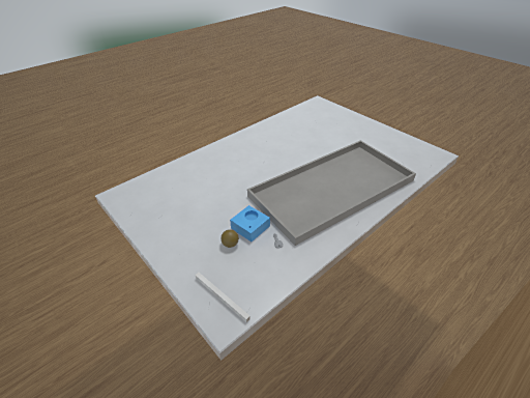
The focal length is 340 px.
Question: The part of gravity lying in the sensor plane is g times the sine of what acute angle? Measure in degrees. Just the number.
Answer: 48

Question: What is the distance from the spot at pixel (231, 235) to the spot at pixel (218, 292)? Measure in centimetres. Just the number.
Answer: 12.8

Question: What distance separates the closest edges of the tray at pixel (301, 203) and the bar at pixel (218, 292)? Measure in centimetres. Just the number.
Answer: 19.2

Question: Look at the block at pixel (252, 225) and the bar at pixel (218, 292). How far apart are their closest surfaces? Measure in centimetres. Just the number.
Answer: 13.5

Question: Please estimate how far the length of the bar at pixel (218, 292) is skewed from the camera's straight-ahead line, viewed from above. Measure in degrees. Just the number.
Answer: 47

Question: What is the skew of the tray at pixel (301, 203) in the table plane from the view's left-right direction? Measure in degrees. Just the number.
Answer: 34

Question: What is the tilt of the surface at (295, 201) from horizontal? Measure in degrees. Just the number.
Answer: 0

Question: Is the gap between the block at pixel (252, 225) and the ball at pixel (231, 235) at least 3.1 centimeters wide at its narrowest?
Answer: no

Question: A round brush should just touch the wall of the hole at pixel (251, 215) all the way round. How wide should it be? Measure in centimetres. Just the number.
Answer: 3.2

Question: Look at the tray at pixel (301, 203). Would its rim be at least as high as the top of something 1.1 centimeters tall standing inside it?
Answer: yes

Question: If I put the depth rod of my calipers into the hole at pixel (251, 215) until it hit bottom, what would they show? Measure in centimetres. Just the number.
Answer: 1.1

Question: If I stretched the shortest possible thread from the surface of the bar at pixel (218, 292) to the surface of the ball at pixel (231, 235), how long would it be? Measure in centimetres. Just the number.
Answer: 8.1

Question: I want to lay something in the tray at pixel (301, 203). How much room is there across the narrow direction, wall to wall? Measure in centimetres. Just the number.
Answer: 19.1

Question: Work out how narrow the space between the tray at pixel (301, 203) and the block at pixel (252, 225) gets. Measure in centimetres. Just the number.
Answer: 1.2

